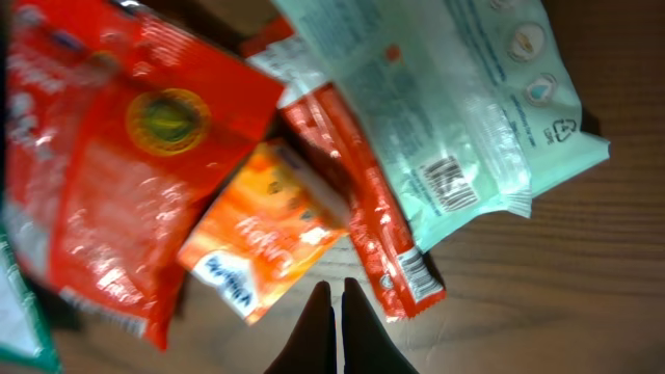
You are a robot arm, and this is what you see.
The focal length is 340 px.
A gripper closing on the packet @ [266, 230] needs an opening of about 4.8 centimetres.
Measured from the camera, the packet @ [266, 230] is 14.0 centimetres away.
